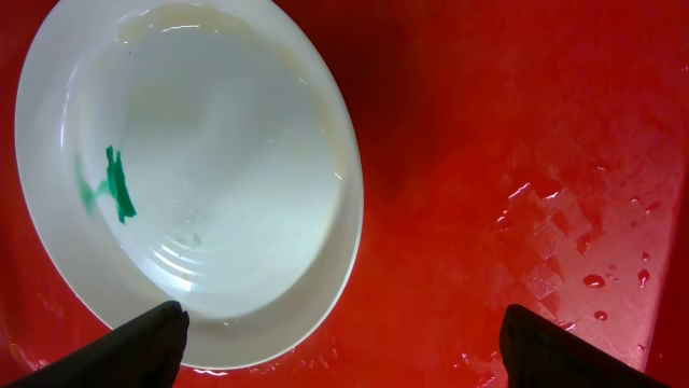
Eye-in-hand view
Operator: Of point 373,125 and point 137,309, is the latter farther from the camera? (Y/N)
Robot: Y
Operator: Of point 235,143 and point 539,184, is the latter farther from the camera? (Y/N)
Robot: N
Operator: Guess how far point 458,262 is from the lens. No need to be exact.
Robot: Depth: 15 centimetres.
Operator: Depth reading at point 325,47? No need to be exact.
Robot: Maybe 15 centimetres.
